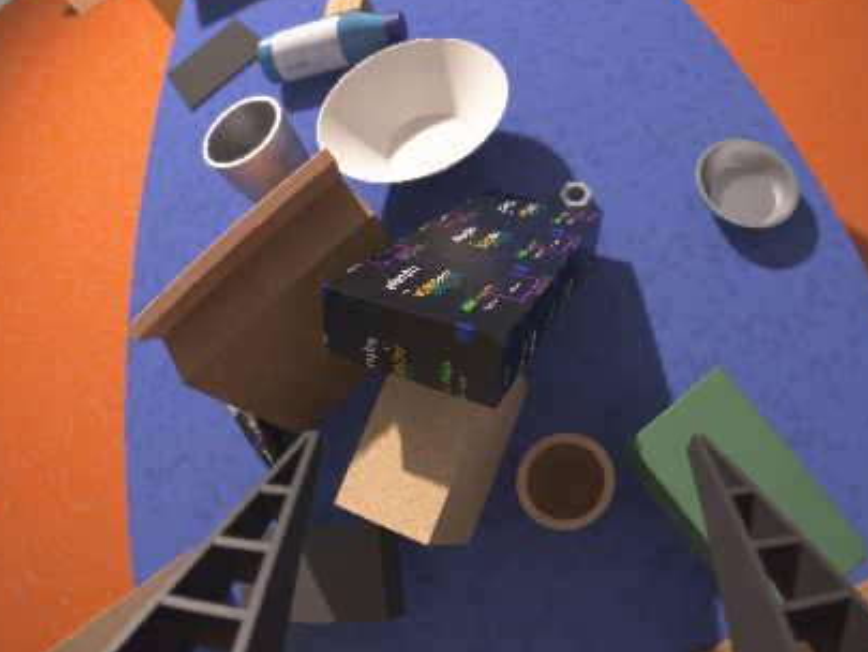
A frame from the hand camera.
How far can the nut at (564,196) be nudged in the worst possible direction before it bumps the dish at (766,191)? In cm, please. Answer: 7 cm
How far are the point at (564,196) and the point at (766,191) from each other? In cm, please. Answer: 14 cm
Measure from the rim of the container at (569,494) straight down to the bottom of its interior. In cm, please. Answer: 5 cm
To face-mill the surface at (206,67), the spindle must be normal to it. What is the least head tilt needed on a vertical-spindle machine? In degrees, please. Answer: 0 deg
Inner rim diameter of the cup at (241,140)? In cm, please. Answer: 6 cm
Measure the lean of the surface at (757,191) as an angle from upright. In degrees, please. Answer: 89 deg
